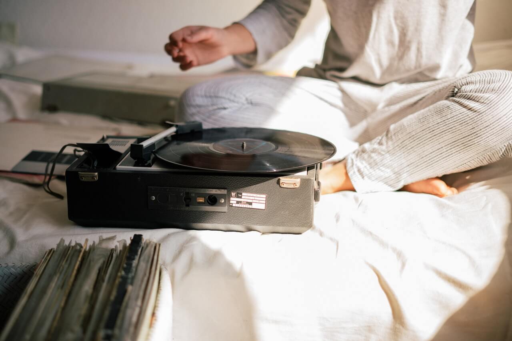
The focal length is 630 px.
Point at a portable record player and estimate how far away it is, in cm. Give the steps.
Location: (199, 179)
Opposite edges: (67, 183), (317, 175)
Size in the image = sqrt((317 - 67)^2 + (183 - 175)^2) = 250 px
Actual size: about 37.9 cm
Distance from the camera = focal length * actual size / size in the image = 630 * 37.9 / 250 = 95.5 cm
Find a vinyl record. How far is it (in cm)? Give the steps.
Location: (245, 150)
Opposite edges: (156, 150), (334, 150)
Size in the image = 334 - 156 = 178 px
Actual size: about 28.1 cm
Distance from the camera = focal length * actual size / size in the image = 630 * 28.1 / 178 = 99.5 cm
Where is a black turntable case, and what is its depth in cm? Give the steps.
Location: (139, 211)
Opposite edges: (67, 196), (313, 202)
Size in the image = sqrt((313 - 67)^2 + (202 - 196)^2) = 246 px
Actual size: about 37.2 cm
Distance from the camera = focal length * actual size / size in the image = 630 * 37.2 / 246 = 95.3 cm
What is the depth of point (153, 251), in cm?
87.1
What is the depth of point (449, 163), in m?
1.049
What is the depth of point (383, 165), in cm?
107.1
